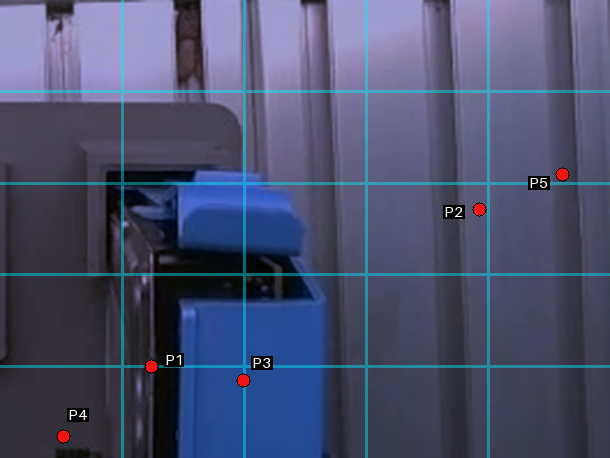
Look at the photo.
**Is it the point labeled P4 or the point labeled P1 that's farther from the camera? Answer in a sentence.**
The point labeled P4 sits farther back.

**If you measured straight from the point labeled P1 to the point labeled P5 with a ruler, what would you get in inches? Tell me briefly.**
Roughly 8.4 inches in a straight line.

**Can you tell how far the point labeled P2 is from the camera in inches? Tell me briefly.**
Roughly 12.1 inches.

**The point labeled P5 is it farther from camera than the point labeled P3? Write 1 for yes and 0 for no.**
1

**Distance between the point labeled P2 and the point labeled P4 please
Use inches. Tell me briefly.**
Straight line: 5.8 inches.

